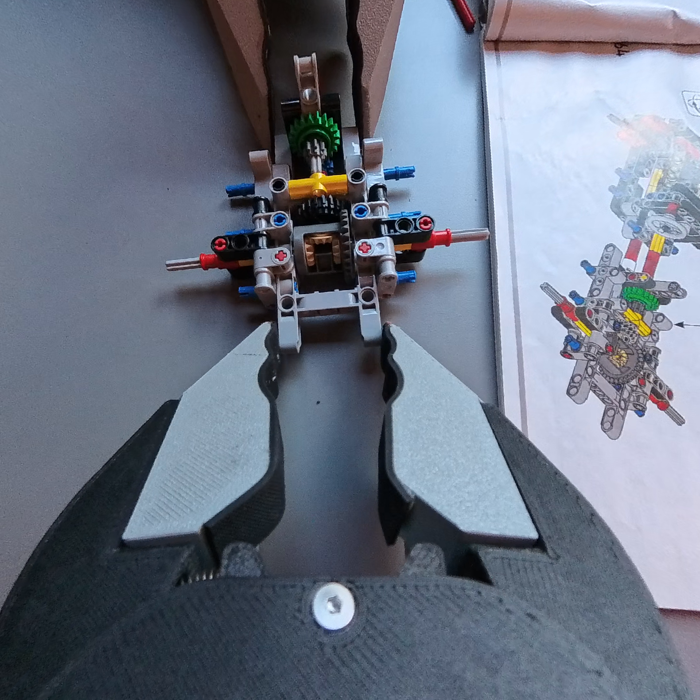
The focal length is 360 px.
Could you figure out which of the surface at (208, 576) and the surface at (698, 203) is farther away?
surface at (698, 203)
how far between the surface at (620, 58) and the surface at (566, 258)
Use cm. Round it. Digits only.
12
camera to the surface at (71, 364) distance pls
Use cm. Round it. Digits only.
15
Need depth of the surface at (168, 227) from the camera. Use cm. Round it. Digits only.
17
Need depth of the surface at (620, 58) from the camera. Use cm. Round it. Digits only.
19
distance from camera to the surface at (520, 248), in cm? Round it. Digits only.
16
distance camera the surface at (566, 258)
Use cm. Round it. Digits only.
16
